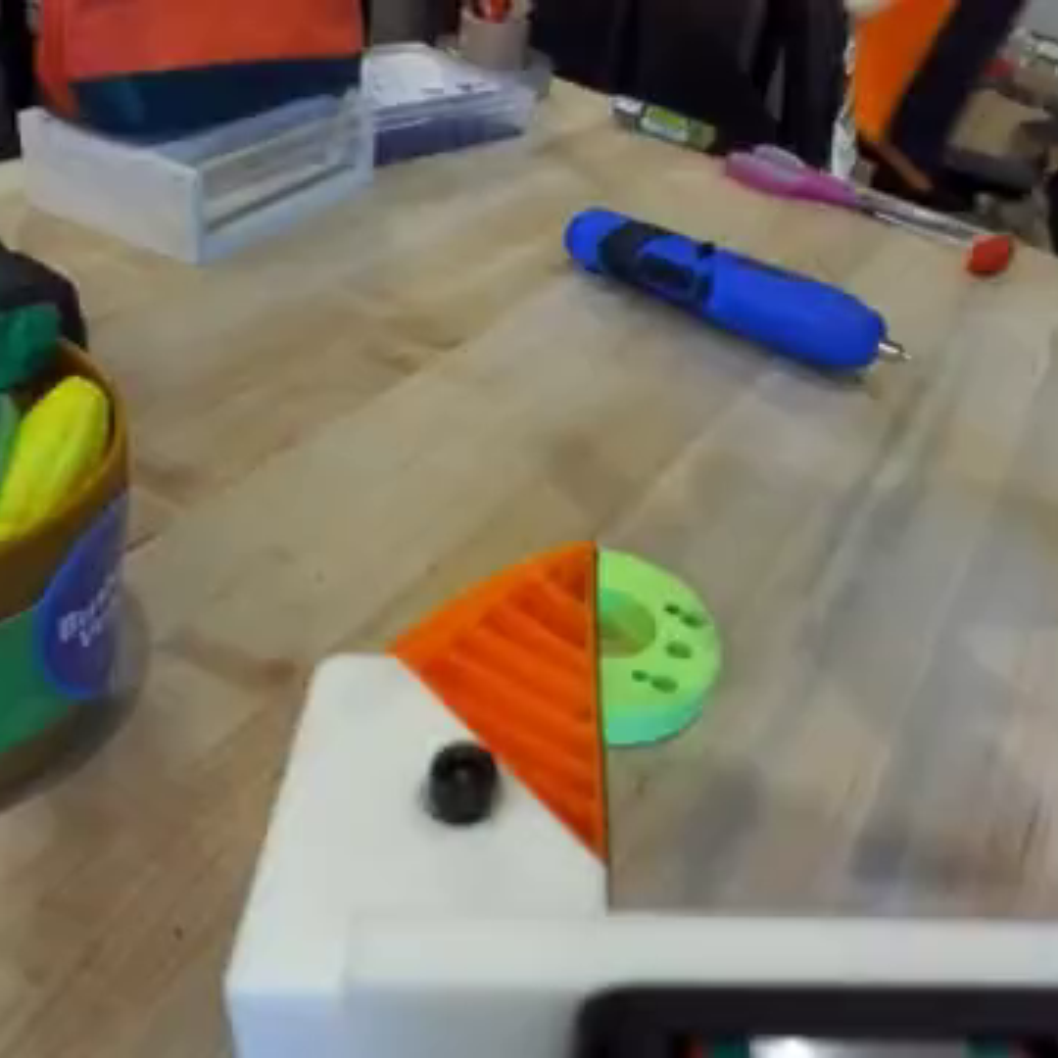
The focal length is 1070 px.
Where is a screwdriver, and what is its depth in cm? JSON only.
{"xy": [733, 289], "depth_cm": 62.3}
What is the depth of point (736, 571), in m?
0.465
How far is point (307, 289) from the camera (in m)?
0.588
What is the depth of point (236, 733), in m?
0.345
